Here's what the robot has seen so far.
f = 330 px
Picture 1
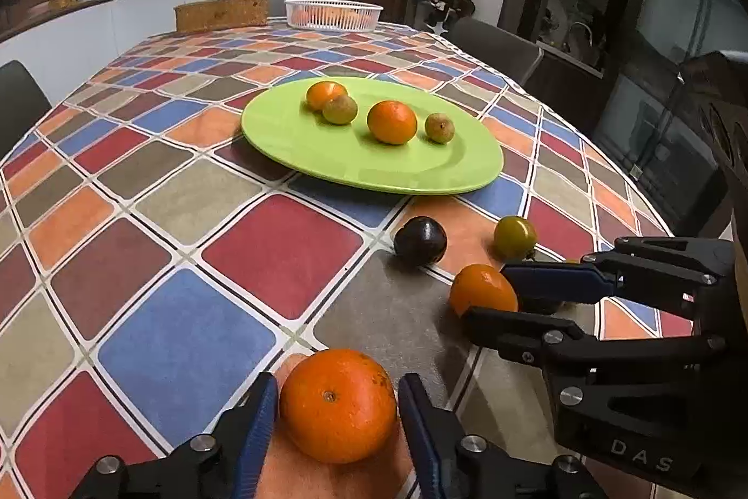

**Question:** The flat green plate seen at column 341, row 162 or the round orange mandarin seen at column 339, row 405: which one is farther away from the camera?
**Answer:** the flat green plate

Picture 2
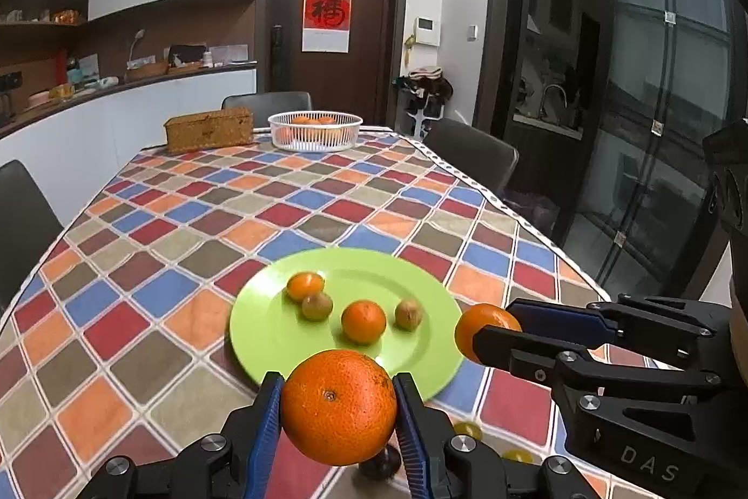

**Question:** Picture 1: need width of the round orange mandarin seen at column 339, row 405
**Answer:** 1.4 inches

